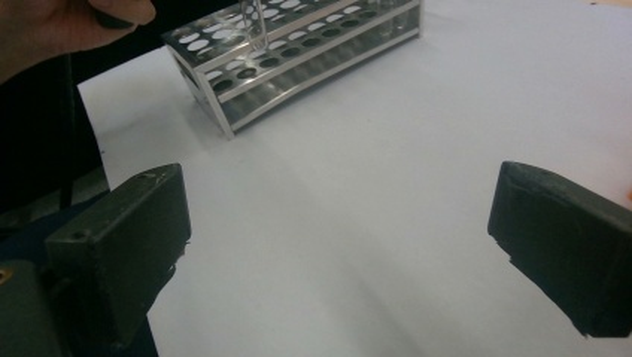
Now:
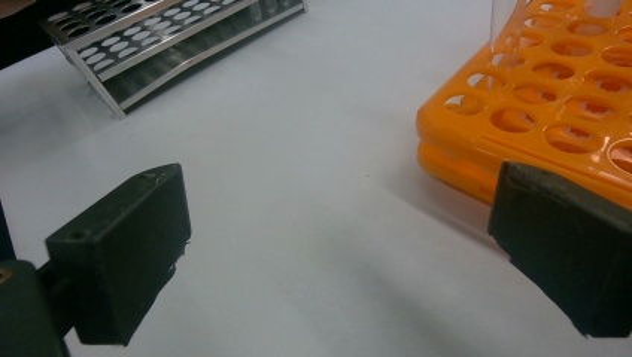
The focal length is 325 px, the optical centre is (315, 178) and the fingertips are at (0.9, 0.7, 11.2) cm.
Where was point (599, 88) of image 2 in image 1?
out of view
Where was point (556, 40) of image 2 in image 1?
out of view
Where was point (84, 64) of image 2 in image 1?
[209, 87]
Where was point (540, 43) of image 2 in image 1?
out of view
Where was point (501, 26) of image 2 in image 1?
out of view
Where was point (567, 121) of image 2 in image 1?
out of view
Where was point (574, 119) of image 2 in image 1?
out of view
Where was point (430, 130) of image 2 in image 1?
out of view
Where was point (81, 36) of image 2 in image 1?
[211, 59]
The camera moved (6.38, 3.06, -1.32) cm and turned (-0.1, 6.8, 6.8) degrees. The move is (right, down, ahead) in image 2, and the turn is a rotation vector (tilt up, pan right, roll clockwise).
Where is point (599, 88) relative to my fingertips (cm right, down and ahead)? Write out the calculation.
In image 1: out of view, so can't triangulate
Depth by eye: about 14.5 cm
Right of the camera: about 12.8 cm
Down from the camera: about -4.1 cm
From the fingertips = (right, down, depth) - fingertips = (12.8, -4.1, 14.5) - (0.9, 0.7, 11.2) = (11.9, -4.8, 3.3) cm
Between the fingers? no
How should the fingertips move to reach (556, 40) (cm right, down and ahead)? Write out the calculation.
In image 1: out of view, so can't triangulate
Depth by eye: about 17.2 cm
Right of the camera: about 12.9 cm
Down from the camera: about -7.4 cm
From the fingertips = (right, down, depth) - fingertips = (12.9, -7.4, 17.2) - (0.9, 0.7, 11.2) = (12.0, -8.1, 6.0) cm
Between the fingers? no
